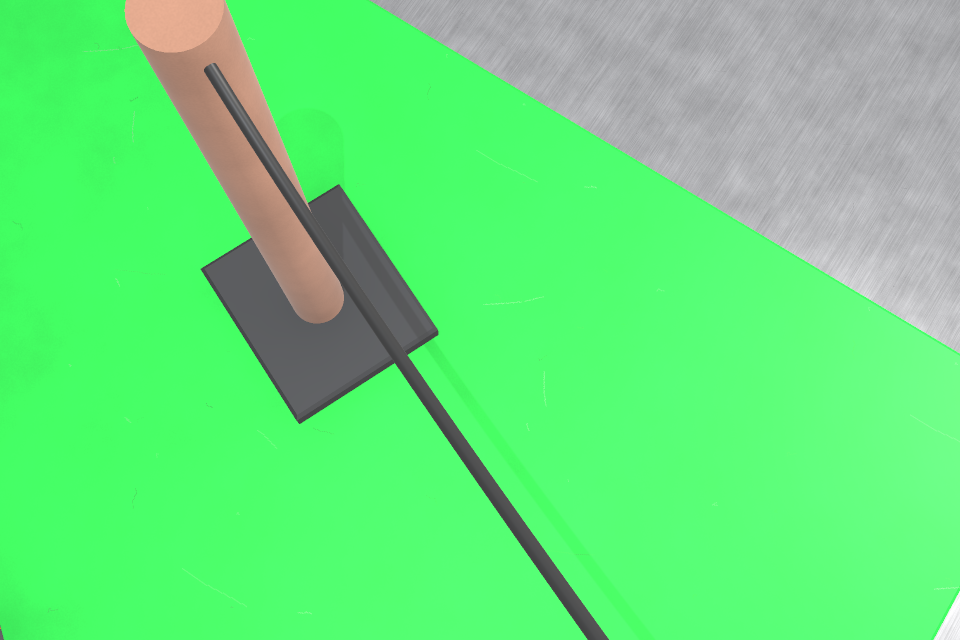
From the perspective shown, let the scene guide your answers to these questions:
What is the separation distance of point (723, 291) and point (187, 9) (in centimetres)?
39.0

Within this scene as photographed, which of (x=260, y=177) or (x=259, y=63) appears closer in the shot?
(x=260, y=177)

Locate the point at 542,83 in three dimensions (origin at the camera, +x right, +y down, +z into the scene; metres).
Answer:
(0.083, -0.315, 1.561)

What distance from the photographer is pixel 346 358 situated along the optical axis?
2.043 feet

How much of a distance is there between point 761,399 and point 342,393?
8.88 inches

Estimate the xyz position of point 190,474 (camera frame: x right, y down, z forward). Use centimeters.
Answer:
(-15.4, 8.2, 62.2)

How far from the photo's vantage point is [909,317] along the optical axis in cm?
148.2

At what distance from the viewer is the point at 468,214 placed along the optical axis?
65.9cm

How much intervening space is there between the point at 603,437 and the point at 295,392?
0.543ft

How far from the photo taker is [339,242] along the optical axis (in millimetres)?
639

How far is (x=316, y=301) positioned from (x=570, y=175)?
17.0 cm

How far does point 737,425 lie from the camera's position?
62.9 centimetres

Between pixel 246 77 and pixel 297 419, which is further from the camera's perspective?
pixel 297 419

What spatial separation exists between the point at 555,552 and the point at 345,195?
8.84 inches

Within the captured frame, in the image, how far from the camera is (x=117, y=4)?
0.692m

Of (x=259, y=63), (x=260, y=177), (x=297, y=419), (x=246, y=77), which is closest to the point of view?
(x=246, y=77)

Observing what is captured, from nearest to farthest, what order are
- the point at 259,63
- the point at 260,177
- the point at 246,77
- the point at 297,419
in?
the point at 246,77 → the point at 260,177 → the point at 297,419 → the point at 259,63

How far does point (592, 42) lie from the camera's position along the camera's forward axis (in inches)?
62.07

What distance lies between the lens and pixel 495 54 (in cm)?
157.2

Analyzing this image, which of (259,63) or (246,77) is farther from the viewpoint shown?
(259,63)

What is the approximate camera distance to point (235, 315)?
62.9 centimetres

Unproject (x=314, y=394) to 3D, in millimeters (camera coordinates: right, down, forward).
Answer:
(-87, 39, 618)

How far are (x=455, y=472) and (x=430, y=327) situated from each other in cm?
7.8
